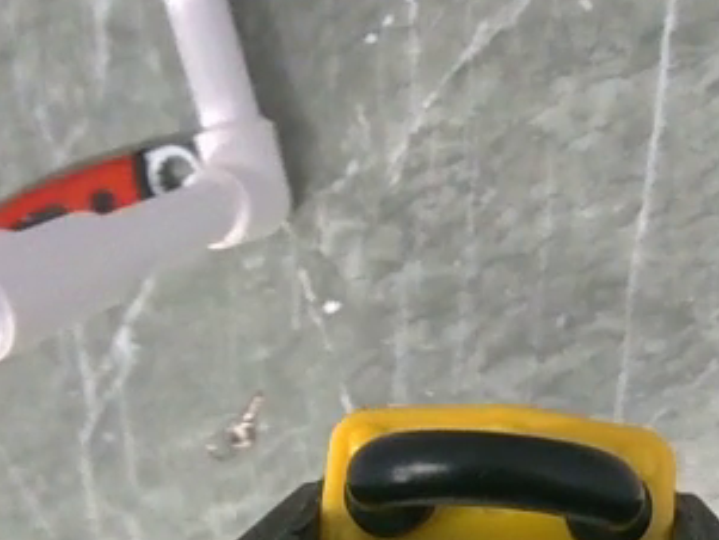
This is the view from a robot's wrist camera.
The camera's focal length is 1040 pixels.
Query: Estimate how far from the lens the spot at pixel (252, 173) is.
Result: approx. 0.454 meters
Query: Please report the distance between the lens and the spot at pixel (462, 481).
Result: approx. 0.117 meters
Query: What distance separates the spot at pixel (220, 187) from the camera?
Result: approx. 0.438 meters
